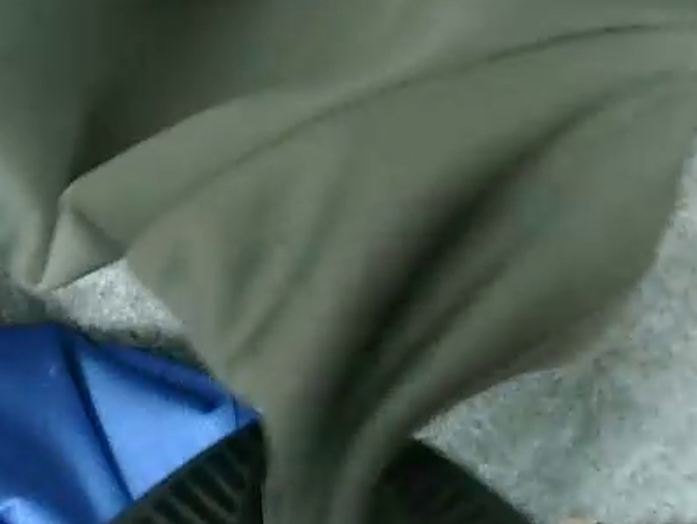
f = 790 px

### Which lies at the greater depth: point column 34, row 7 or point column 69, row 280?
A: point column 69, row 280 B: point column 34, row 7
A

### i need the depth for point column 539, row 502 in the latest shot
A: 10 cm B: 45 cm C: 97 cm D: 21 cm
D

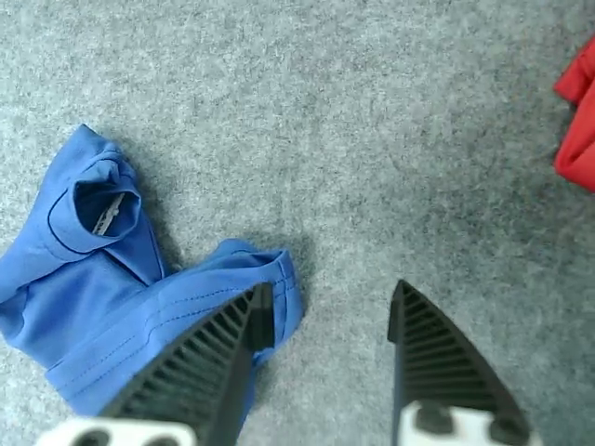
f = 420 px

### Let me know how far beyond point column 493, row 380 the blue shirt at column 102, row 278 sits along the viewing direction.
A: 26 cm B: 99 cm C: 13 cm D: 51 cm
C

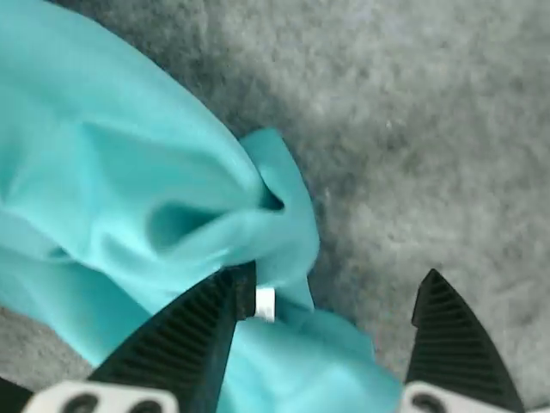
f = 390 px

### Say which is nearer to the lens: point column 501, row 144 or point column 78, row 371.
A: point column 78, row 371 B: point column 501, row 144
B

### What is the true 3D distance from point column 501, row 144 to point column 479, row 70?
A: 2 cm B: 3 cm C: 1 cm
B

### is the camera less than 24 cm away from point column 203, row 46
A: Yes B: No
A

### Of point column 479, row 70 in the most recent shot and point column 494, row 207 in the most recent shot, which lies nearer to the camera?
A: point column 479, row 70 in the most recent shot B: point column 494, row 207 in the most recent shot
A

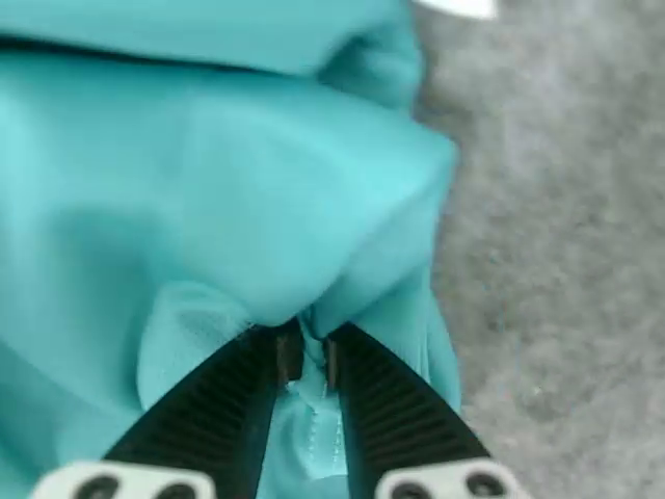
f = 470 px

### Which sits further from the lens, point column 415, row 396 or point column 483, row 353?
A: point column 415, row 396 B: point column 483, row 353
B

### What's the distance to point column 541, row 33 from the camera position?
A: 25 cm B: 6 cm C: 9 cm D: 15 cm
C

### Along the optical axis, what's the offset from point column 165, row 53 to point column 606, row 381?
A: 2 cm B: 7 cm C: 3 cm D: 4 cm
D

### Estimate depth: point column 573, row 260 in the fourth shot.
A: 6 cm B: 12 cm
B

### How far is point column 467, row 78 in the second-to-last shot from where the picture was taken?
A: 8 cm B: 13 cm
B

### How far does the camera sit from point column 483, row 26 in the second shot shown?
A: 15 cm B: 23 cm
B

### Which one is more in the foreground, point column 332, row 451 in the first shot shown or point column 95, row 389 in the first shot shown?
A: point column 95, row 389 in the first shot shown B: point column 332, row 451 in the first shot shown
B

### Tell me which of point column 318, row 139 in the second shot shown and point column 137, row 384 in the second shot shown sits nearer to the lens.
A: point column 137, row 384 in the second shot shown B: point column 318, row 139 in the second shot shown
A

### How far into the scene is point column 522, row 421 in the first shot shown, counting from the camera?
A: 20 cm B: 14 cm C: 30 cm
A

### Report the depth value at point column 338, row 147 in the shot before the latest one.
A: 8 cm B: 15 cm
B

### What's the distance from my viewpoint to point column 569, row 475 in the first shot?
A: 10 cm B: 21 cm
B

